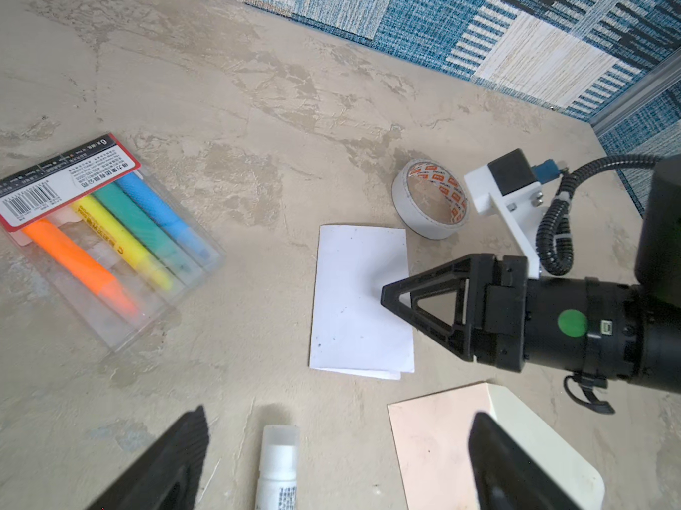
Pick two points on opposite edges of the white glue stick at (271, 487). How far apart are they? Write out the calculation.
Real span: about 2.5 cm
Opposite edges: (256, 486), (297, 489)
Apparent span = sqrt((297 - 256)^2 + (489 - 486)^2) = 41 px
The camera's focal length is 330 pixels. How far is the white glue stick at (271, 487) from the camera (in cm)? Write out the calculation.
Depth = focal length * real span / apparent span = 330 * 2.5 / 41 = 20.1 cm
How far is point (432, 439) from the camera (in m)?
0.280
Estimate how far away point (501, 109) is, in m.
0.581
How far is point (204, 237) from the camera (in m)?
0.275
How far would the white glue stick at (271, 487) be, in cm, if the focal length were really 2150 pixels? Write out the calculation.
Depth = focal length * real span / apparent span = 2150 * 2.5 / 41 = 131.1 cm
